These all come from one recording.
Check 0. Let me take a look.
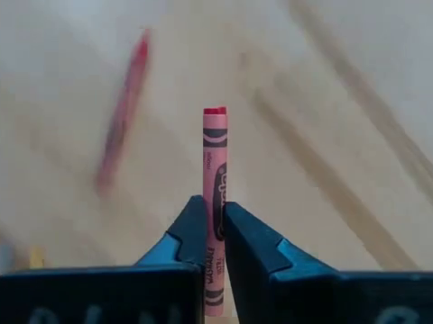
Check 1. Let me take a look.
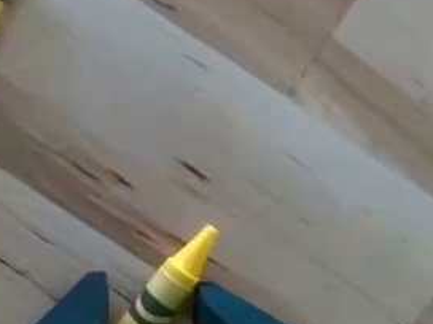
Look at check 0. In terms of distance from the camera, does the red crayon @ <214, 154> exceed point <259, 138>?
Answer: Nope.
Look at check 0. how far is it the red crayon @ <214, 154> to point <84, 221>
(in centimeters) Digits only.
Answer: 12.4
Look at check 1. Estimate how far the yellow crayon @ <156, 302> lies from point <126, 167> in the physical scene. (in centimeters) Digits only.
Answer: 2.8
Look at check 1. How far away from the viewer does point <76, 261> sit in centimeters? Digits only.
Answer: 10.3
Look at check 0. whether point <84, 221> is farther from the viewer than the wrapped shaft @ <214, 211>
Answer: Yep.
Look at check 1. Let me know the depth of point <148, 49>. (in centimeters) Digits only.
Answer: 10.3
